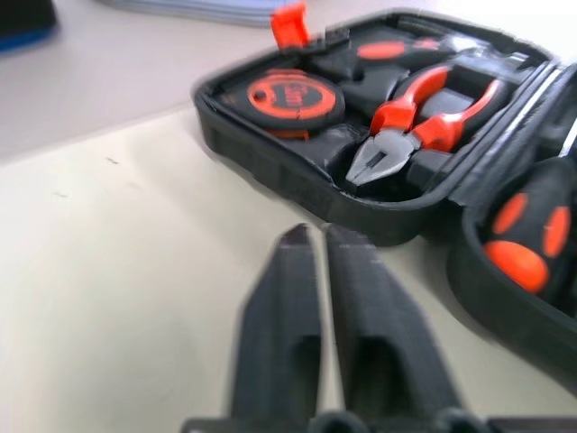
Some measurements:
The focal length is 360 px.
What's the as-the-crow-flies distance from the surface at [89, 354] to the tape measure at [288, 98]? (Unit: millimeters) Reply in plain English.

A string stretched from the surface at [89, 354] to the tape measure at [288, 98] would measure 146 mm.

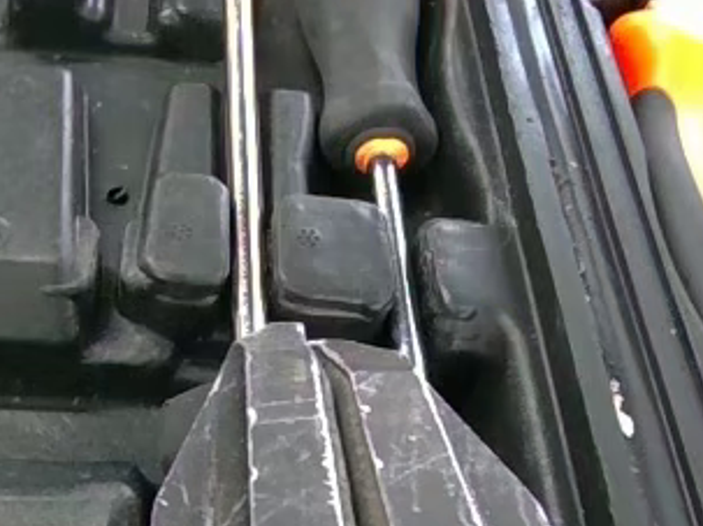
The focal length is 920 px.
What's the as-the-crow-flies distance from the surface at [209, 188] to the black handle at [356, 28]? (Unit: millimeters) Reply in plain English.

A string stretched from the surface at [209, 188] to the black handle at [356, 28] would measure 44 mm.

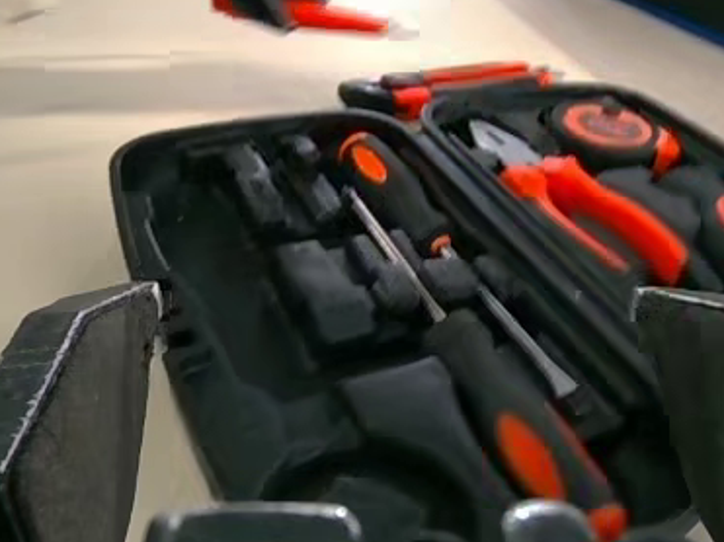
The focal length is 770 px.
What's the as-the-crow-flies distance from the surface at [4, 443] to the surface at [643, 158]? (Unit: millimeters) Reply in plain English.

A string stretched from the surface at [4, 443] to the surface at [643, 158] would measure 362 mm.

